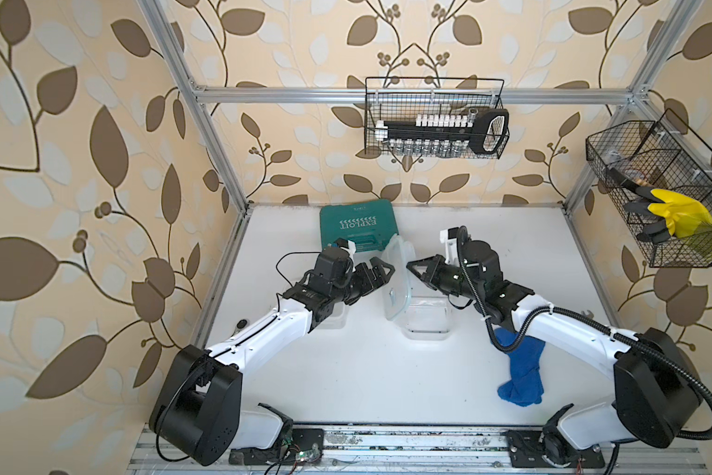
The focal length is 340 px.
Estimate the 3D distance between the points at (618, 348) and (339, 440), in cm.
59.3
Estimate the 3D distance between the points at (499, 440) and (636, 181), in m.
0.651
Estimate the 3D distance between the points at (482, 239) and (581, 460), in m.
0.630
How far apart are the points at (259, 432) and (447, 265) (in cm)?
47.1
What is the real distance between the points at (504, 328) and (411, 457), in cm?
36.7
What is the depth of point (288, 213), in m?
1.219
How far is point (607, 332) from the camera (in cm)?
49.3
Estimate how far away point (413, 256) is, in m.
0.815
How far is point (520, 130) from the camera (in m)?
1.039
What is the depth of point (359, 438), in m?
0.766
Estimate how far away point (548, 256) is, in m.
1.089
